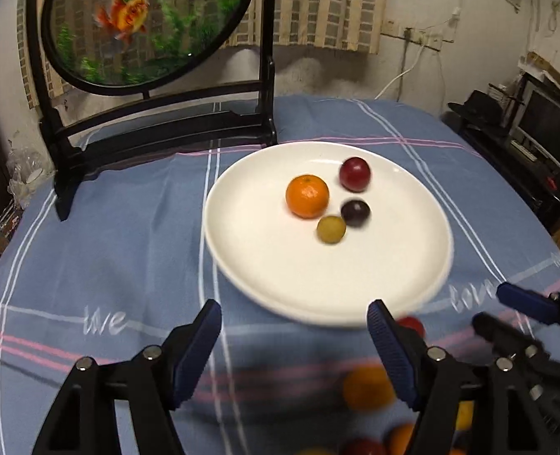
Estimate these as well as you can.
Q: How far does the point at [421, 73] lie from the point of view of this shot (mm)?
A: roughly 871 mm
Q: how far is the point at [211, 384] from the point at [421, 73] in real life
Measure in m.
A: roughly 1.293 m
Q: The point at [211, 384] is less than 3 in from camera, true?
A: no
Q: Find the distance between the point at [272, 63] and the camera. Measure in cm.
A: roughly 28.6 cm
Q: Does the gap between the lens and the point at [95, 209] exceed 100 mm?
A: yes
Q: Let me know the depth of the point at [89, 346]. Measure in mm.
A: roughly 162 mm
